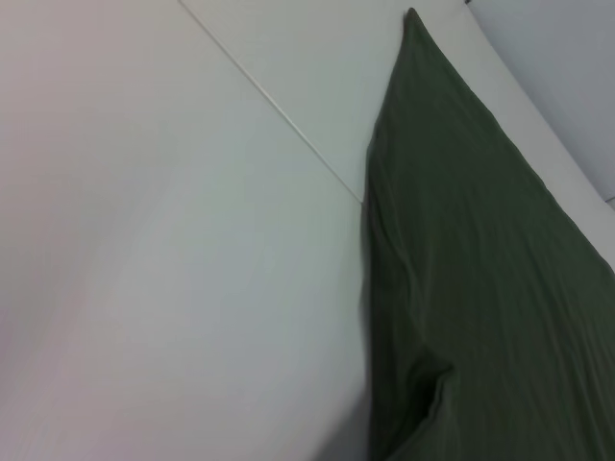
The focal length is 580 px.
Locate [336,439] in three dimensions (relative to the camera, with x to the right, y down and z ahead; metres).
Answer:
(0.014, 0.078, 0.224)

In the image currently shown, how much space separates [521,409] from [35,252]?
291 mm

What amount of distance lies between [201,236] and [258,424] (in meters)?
0.071

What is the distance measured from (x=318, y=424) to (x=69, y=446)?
97mm

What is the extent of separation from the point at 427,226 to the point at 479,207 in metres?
0.110

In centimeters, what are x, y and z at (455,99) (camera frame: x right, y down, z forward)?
(14.0, -12.3, 53.6)

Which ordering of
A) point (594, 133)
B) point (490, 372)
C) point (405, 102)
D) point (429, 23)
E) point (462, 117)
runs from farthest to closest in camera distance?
point (594, 133) > point (429, 23) > point (462, 117) > point (405, 102) > point (490, 372)

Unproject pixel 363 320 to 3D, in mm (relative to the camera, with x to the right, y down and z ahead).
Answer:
(29, 40, 275)

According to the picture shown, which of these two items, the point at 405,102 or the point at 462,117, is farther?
the point at 462,117

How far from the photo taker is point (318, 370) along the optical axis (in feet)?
0.768

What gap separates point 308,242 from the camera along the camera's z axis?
0.887 feet

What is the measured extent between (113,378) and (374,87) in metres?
0.313

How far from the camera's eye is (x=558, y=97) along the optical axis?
2.786 feet

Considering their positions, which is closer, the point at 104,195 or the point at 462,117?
the point at 104,195

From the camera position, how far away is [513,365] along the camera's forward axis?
37.1 centimetres

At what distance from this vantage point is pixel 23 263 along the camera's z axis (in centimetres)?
16.3

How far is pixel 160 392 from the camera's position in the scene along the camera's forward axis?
0.580 feet

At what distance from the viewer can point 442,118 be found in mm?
489

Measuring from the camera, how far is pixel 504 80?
774 mm

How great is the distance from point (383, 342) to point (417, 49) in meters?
0.344

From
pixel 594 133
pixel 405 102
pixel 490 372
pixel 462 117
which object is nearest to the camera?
pixel 490 372

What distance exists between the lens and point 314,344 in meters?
0.240

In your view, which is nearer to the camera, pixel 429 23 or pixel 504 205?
pixel 504 205
